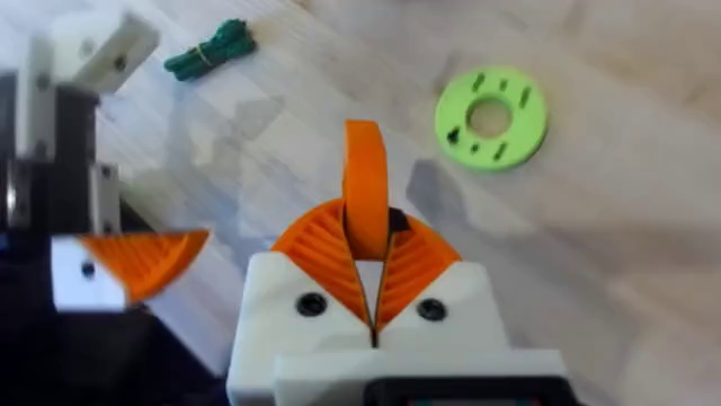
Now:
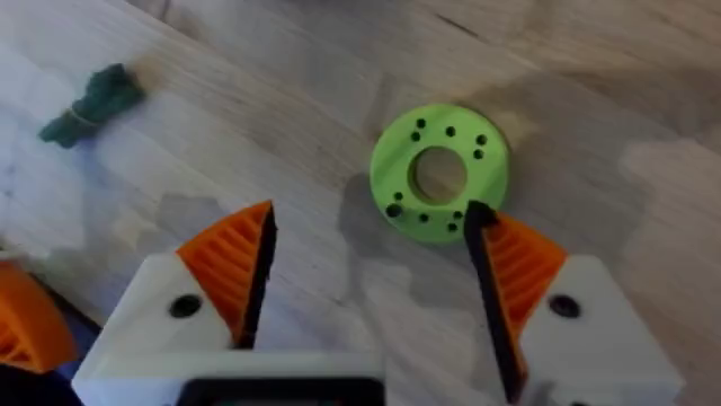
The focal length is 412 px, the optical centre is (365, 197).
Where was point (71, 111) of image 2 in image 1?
[197, 48]
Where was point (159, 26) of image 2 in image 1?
[283, 0]
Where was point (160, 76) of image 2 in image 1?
[273, 35]
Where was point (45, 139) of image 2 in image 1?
[167, 68]
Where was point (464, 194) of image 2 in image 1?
[509, 132]
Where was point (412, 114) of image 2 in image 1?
[474, 72]
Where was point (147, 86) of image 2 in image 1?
[260, 40]
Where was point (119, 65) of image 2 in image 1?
[245, 22]
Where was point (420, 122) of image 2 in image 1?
[481, 77]
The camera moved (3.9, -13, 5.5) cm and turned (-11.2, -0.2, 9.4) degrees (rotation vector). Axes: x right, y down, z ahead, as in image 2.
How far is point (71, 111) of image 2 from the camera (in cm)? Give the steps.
Same point in image 1: (197, 48)
Lens distortion: small
Without the rotation = (197, 48) rotated by (11.2, 0.2, -9.4) degrees = (153, -17)
Shift in y = -17 − 111 = -128 px
Pixels from centre = -17 − 197 = -214 px
Depth = (focal length × move down − pixels from centre × move ahead) / shift = (412 × (-13) − (-214) × 5.5) / (-128) = (-5356 − (-1177)) / (-128) = -4179 / (-128) = 32.6 cm
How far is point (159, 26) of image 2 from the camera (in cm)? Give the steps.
Same point in image 1: (283, 0)
Lens distortion: small
Without the rotation = (283, 0) rotated by (11.2, 0.2, -9.4) degrees = (233, -91)
Shift in y = -91 − 26 = -117 px
Pixels from centre = -91 − 197 = -288 px
Depth = (focal length × move down − pixels from centre × move ahead) / shift = (412 × (-13) − (-288) × 5.5) / (-117) = (-5356 − (-1584)) / (-117) = -3772 / (-117) = 32.2 cm
